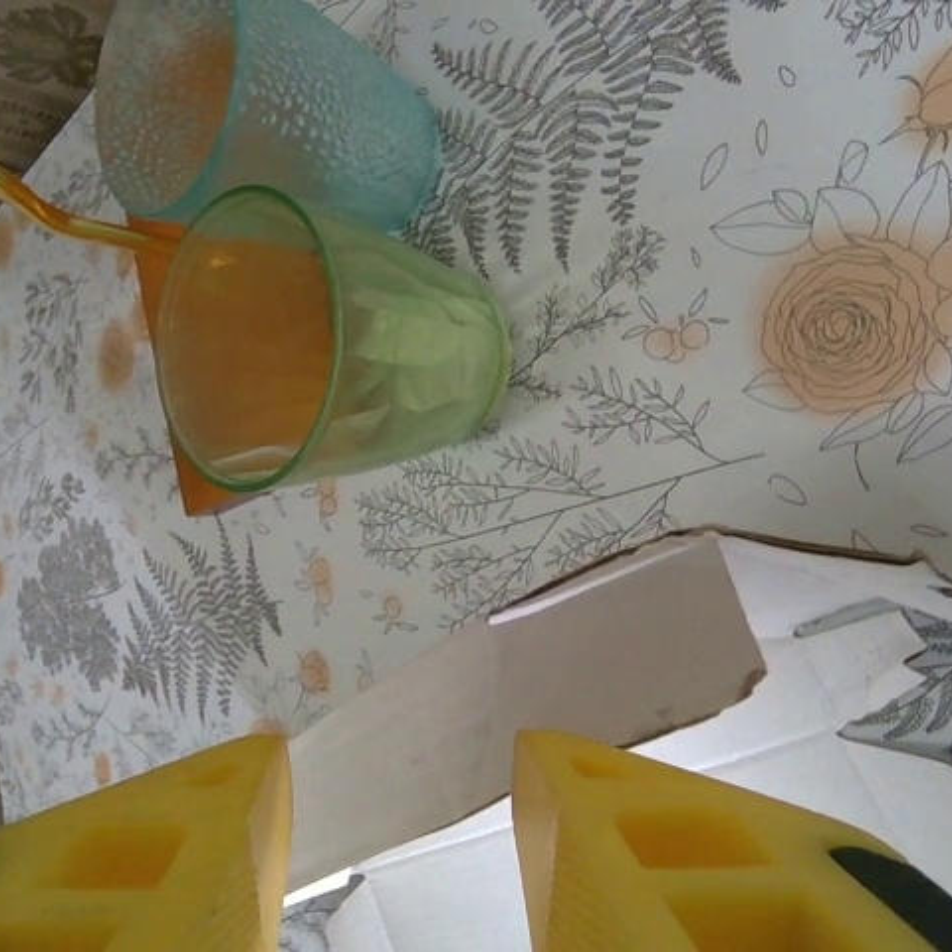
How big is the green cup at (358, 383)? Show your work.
True span: about 10.8 cm
Edges: (162, 304), (476, 431)
Span in pixels = sqrt((476 - 162)^2 + (431 - 304)^2) = 339 px
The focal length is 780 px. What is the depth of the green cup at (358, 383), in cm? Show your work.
Distance from the camera = focal length * true span / span in pixels = 780 * 10.8 / 339 = 24.8 cm
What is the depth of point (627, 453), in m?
0.23
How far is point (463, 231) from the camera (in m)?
0.27
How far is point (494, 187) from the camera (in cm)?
26.2
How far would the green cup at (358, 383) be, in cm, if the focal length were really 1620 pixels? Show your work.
Distance from the camera = focal length * true span / span in pixels = 1620 * 10.8 / 339 = 51.6 cm
